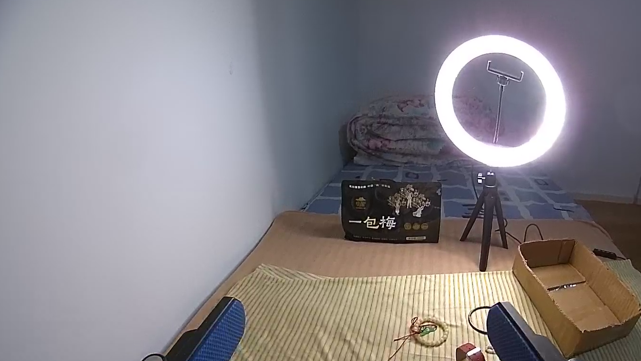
The photo shows the cardboard box seen at [588, 309], relative to the black snack bag seen at [379, 211], on the right.
The answer for where the black snack bag seen at [379, 211] is vertically in the image relative to the cardboard box seen at [588, 309] is up.
toward the cardboard box seen at [588, 309], the camera-relative depth direction for the black snack bag seen at [379, 211]: closer
